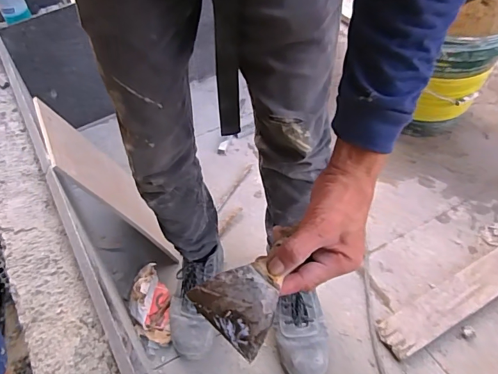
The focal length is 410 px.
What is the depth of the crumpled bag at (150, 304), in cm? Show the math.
Edges: (152, 262), (151, 342)
True size ≈ 18.4 cm
Size in the image = √((152 - 151)² + (342 - 262)²) = 80 px
Depth = focal length × true size / size in the image = 410 × 18.4 / 80 = 94.3 cm
